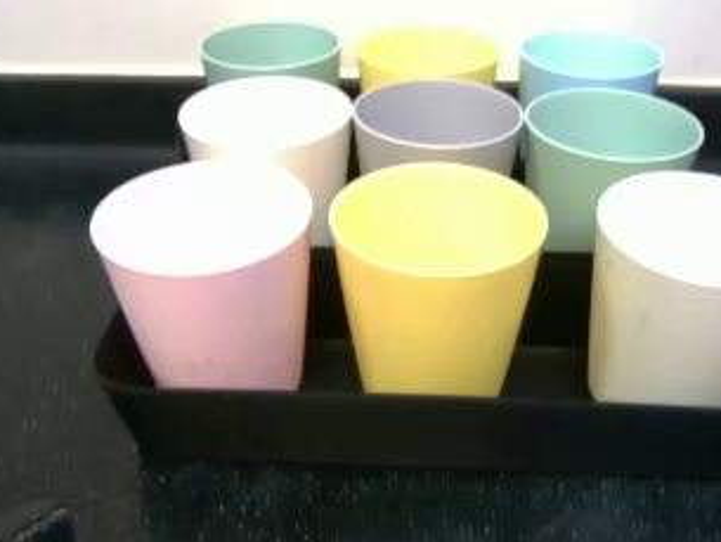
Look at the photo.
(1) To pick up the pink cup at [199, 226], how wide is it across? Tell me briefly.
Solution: About 6.5 centimetres, judging by the image.
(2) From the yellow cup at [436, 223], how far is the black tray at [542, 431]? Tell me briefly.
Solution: It's about 9.2 centimetres.
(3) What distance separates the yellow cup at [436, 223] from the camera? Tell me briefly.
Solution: Approximately 30.1 centimetres.
